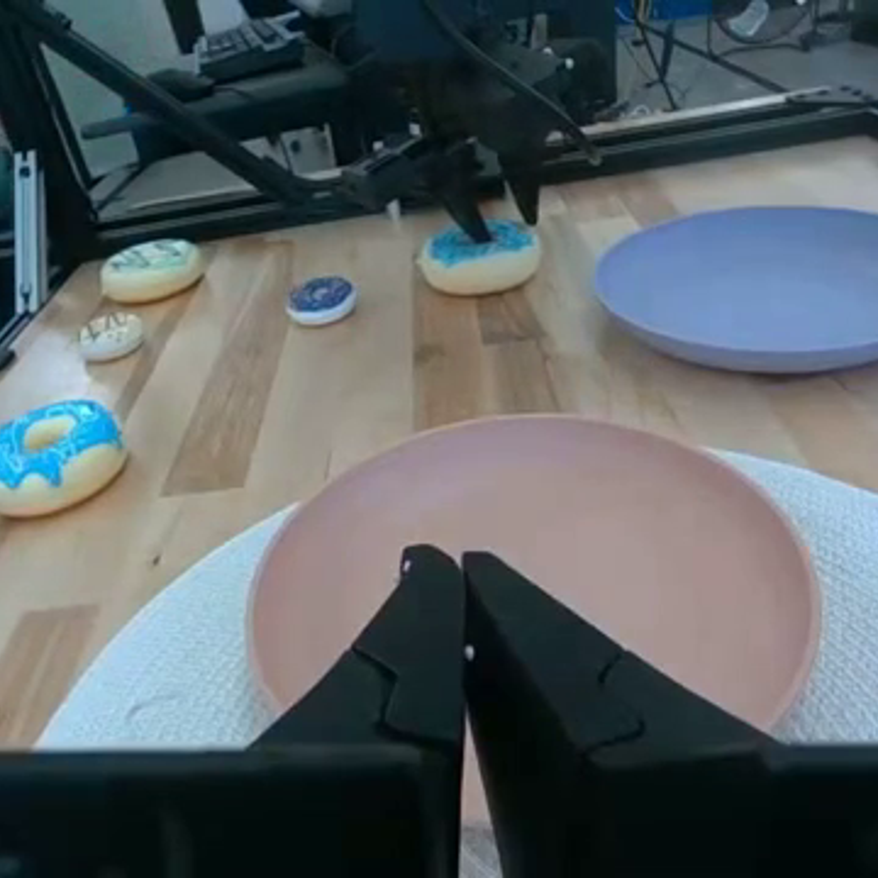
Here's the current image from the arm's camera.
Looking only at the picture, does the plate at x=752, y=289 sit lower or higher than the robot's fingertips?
In the picture, the plate at x=752, y=289 appears higher than the robot's fingertips.
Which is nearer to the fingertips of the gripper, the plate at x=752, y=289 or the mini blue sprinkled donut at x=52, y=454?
Should be the mini blue sprinkled donut.
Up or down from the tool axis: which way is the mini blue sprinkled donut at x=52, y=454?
You'd move down.
